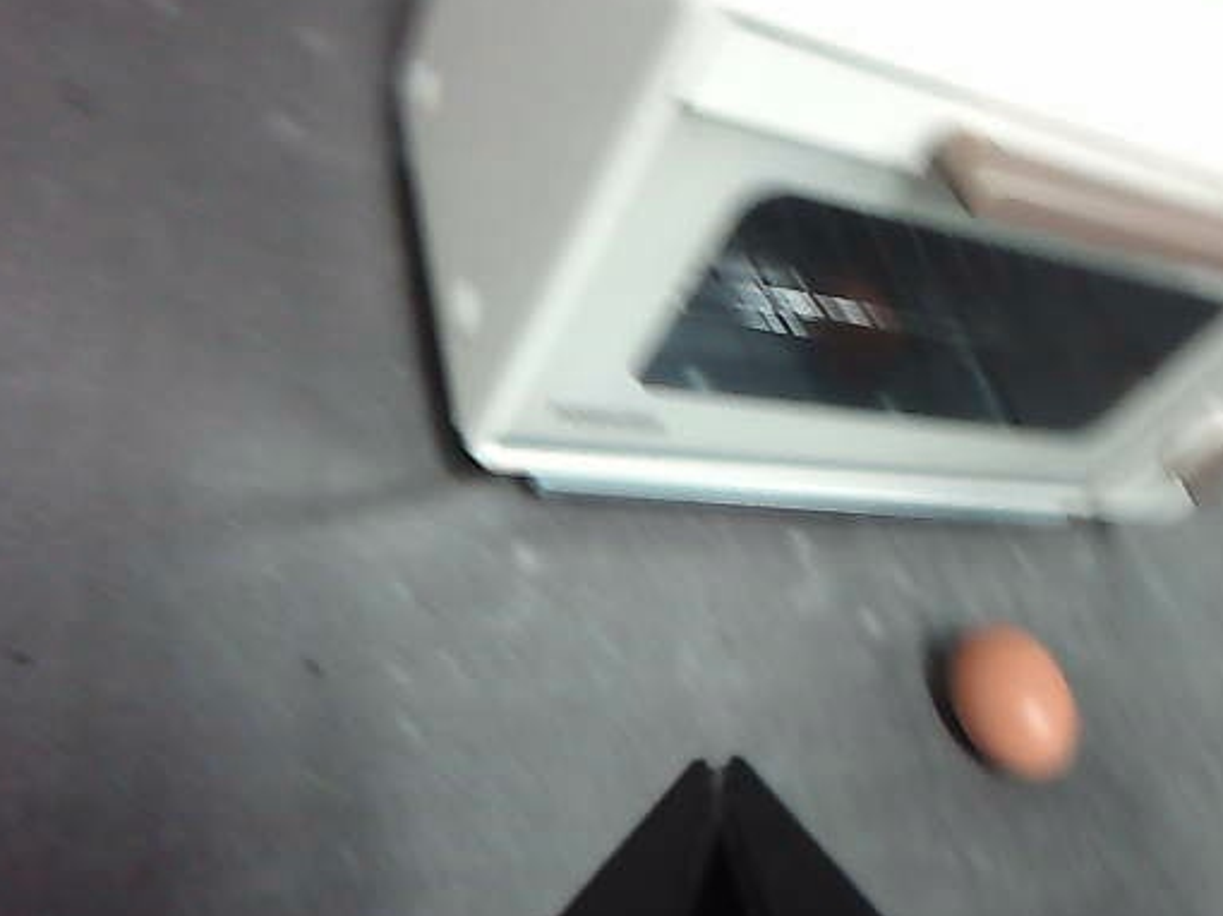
required jaw opening for the egg: 44 mm
length estimate for the egg: 63 mm
the egg distance to camera: 415 mm
